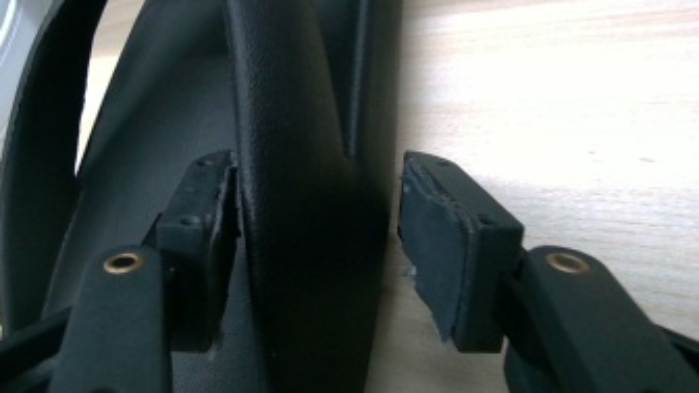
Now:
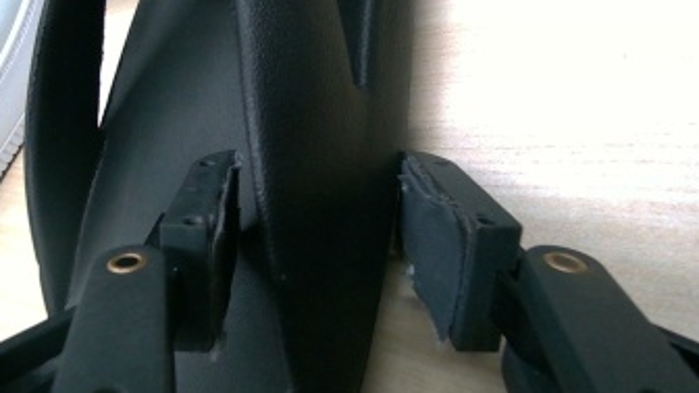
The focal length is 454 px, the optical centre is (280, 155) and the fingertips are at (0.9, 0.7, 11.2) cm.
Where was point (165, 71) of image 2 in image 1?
[145, 127]
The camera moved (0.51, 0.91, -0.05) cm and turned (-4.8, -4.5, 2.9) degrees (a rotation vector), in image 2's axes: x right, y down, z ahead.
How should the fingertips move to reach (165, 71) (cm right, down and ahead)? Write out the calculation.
Same point in image 1: (145, 127)
Lens distortion: small
Without the rotation = (145, 127) rotated by (4.8, 4.5, -2.9) degrees = (180, 95)
Shift in y = 95 - 71 = 24 px
Pixels from centre = 95 - 155 = -60 px
Depth = (focal length × move down - pixels from centre × move ahead) / shift = (454 × 0.91 - (-60) × (-0.05)) / 24 = (413.14 - 3) / 24 = 410.14 / 24 = 17.1 cm
Right of the camera = (x - centre x) × depth / focal length = (165 - 280) × 17.1 / 454 = -4.3 cm
Down from the camera = (y - centre y) × depth / focal length = (71 - 155) × 17.1 / 454 = -3.2 cm
Offset = (right, down, depth) - fingertips = (-4.3, -3.2, 17.1) - (0.9, 0.7, 11.2) = (-5.2, -3.9, 5.9) cm
Between the fingers? no
